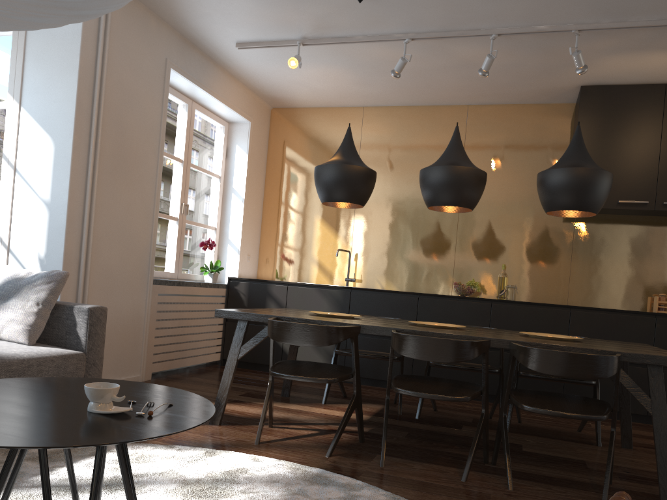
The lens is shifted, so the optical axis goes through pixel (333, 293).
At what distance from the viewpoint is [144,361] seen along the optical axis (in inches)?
179

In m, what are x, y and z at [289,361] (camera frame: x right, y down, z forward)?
(-0.26, 0.40, 3.40)

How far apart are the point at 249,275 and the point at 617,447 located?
3883 millimetres

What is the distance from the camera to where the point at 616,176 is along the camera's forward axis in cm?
485

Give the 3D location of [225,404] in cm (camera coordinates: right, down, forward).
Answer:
(-64, 66, 340)

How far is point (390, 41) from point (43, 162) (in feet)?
8.58

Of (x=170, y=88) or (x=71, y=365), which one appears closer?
(x=71, y=365)

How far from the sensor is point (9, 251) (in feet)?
12.5

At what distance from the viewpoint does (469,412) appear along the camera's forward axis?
14.5 ft

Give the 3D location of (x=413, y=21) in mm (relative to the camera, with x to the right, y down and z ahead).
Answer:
(568, -1919, 4069)

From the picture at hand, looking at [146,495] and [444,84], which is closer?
[146,495]

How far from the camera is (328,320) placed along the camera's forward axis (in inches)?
127

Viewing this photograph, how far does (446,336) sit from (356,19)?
8.15 feet

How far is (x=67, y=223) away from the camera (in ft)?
12.1

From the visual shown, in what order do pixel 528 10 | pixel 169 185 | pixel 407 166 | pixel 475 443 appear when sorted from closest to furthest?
pixel 475 443
pixel 528 10
pixel 407 166
pixel 169 185

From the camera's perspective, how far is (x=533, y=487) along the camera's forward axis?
274 cm

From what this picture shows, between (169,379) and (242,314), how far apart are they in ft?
5.54

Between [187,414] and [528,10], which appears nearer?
[187,414]

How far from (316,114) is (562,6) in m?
3.00

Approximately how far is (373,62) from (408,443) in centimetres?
320

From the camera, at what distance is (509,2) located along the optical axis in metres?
3.70

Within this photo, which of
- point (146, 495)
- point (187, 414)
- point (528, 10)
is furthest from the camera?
point (528, 10)

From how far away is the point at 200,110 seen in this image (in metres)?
5.44
